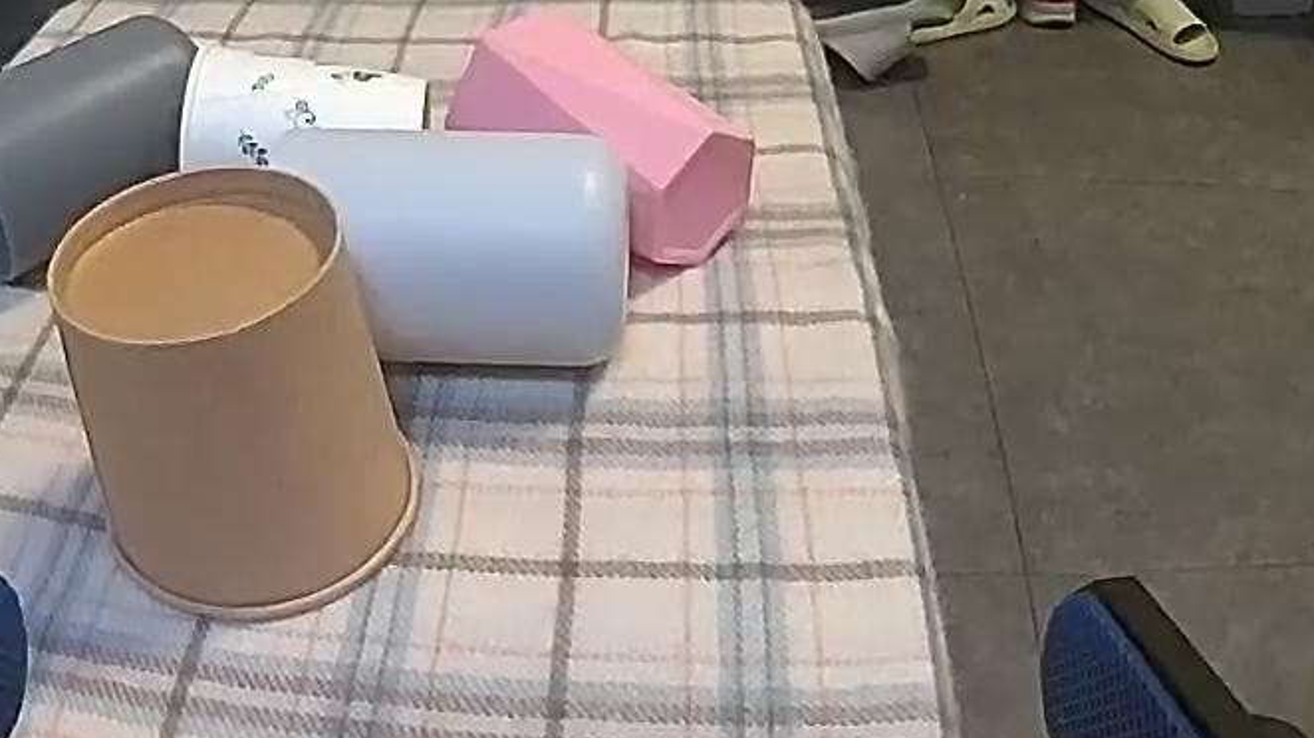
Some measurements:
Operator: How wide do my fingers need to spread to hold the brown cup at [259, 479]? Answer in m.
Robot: 0.073
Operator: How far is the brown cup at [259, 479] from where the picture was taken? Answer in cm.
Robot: 27.7
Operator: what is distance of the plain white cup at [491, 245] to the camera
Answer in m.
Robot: 0.337
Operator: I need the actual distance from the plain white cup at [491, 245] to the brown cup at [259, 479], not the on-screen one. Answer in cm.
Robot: 9.6
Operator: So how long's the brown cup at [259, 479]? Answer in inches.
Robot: 4.6
